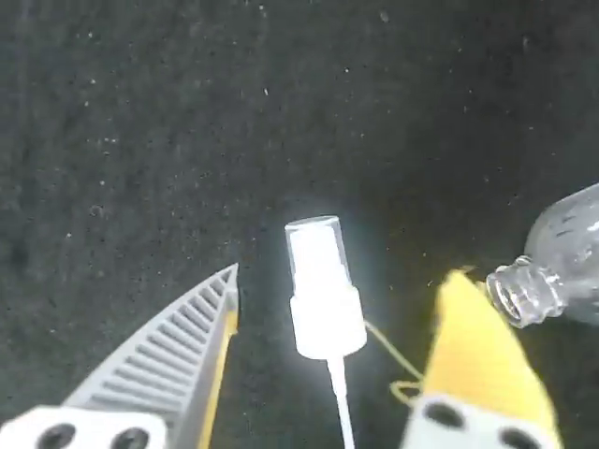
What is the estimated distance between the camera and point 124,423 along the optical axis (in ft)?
0.231

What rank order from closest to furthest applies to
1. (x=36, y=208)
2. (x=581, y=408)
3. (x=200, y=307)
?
(x=200, y=307), (x=36, y=208), (x=581, y=408)

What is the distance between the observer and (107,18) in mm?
128

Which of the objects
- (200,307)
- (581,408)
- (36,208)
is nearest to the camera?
(200,307)

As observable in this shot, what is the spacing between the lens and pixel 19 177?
13.4 cm

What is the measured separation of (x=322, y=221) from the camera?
0.427 feet

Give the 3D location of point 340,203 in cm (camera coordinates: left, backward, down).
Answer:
(-1.7, -14.3, -0.5)

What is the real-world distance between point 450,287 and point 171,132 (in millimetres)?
95

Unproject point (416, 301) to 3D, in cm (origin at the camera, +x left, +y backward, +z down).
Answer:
(-4.5, -15.1, 2.9)

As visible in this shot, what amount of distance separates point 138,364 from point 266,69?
3.66 inches

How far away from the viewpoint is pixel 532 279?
0.123 metres

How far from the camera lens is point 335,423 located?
0.515 feet

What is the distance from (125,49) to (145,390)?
0.100 m

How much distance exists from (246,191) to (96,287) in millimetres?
59

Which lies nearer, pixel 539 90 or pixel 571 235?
pixel 571 235

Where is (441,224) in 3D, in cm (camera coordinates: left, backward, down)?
(-5.2, -14.7, 0.2)

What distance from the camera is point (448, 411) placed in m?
0.075

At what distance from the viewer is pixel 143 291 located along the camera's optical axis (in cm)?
14.3

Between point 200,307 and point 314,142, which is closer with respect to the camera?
point 200,307

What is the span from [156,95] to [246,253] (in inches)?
2.28

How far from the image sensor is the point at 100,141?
0.134 metres

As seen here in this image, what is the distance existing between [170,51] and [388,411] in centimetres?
14.5
